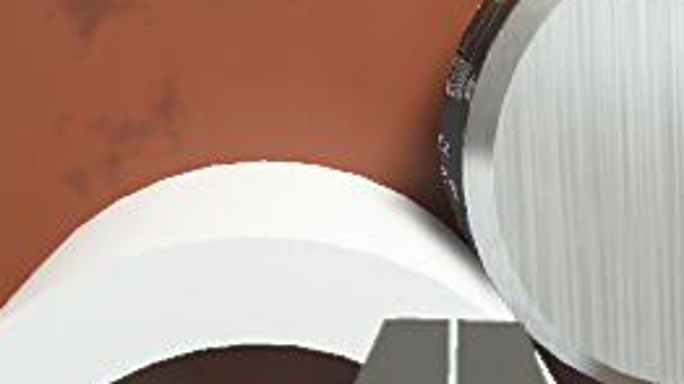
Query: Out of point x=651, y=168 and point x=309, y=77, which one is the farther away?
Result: point x=309, y=77
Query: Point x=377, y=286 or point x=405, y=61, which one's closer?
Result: point x=377, y=286
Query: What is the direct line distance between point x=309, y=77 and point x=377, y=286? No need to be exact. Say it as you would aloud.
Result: five centimetres
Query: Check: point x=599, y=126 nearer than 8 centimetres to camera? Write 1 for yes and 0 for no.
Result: 0
